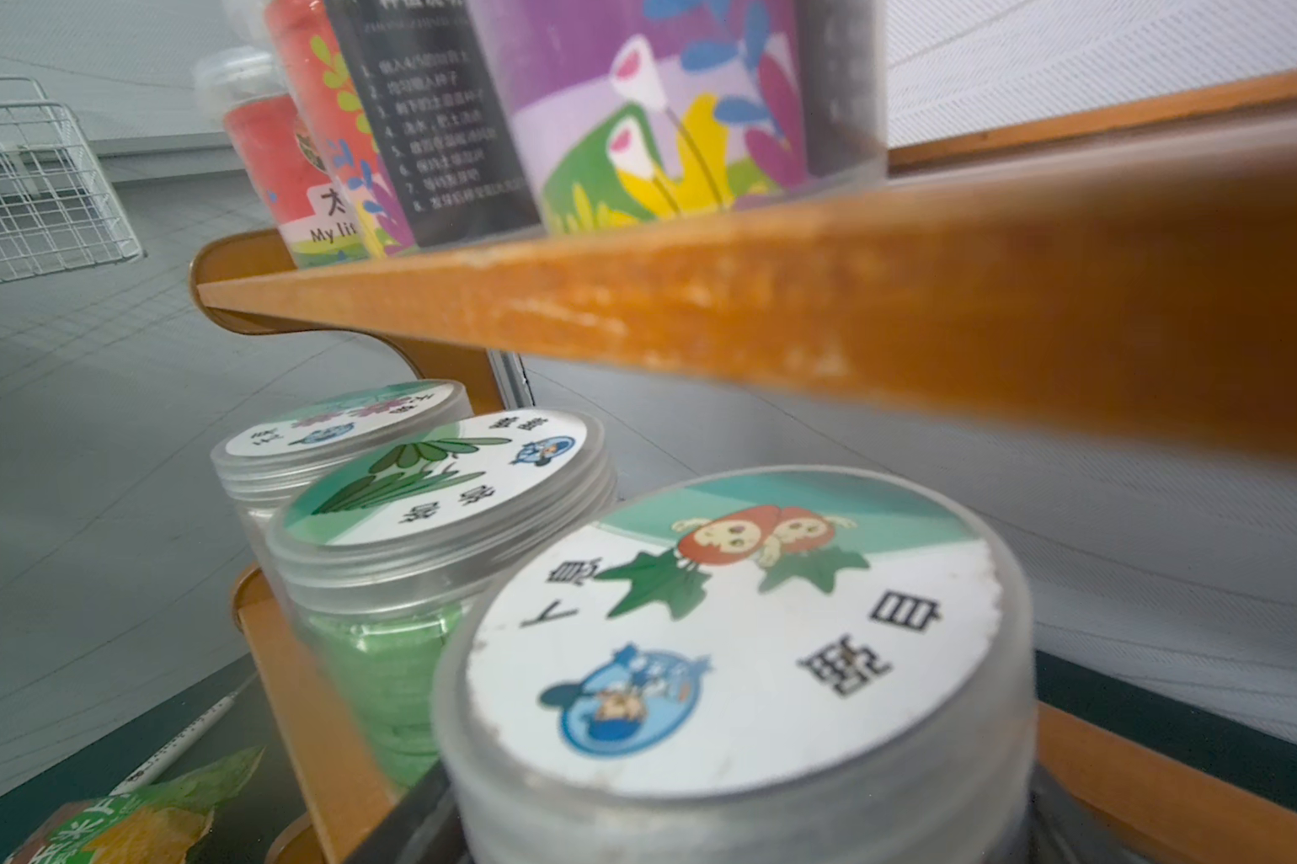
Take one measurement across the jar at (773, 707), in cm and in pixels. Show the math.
True span ≈ 7.3 cm
Edge pixels: (433, 707), (1034, 707)
Span in the image = 1034 − 433 = 601 px
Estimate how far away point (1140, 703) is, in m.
0.328
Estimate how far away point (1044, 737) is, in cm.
15.2
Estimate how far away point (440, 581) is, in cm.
12.4
